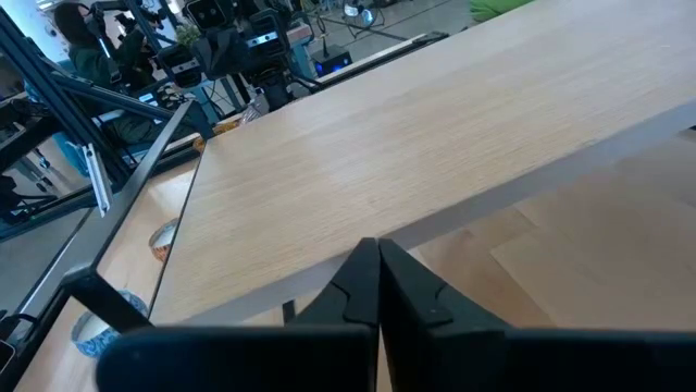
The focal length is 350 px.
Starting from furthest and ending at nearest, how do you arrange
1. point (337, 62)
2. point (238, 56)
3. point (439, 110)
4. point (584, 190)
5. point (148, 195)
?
1. point (337, 62)
2. point (148, 195)
3. point (238, 56)
4. point (584, 190)
5. point (439, 110)

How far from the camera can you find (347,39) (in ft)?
10.986

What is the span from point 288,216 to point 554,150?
0.360 feet

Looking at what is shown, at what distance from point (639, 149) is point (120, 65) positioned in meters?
2.291

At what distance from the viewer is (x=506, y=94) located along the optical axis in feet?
0.591

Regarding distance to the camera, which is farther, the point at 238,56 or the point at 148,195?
the point at 148,195

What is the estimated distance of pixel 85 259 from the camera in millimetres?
111

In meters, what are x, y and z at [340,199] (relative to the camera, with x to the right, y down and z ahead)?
(-0.002, 0.002, 0.154)

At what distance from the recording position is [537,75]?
0.606 ft

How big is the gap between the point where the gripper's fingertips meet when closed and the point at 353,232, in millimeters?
26

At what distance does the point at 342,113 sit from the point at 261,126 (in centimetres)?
7.1

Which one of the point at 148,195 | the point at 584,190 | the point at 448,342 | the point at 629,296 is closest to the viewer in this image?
the point at 448,342

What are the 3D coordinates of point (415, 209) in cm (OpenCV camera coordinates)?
(2.6, 0.6, 13.1)

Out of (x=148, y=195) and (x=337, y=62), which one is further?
(x=337, y=62)

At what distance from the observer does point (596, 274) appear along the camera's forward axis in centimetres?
24.3

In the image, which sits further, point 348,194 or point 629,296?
point 629,296

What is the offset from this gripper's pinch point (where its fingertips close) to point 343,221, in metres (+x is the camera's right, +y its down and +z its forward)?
(-0.012, -0.008, 0.032)

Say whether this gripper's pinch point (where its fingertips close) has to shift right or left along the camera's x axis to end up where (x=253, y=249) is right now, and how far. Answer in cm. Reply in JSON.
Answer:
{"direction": "left", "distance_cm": 4.9}

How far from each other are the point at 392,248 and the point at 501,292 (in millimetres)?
199

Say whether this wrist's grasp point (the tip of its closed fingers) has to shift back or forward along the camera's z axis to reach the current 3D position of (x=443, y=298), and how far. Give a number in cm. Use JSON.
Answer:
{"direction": "back", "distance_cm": 4.2}

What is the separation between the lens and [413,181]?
0.147 meters

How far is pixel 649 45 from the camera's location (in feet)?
0.560

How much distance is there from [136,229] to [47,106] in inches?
11.73

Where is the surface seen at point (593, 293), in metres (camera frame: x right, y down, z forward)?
(0.165, 0.066, 0.234)

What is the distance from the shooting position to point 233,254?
14.9 centimetres

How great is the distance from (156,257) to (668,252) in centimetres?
52.1

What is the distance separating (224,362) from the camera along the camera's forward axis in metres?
0.035
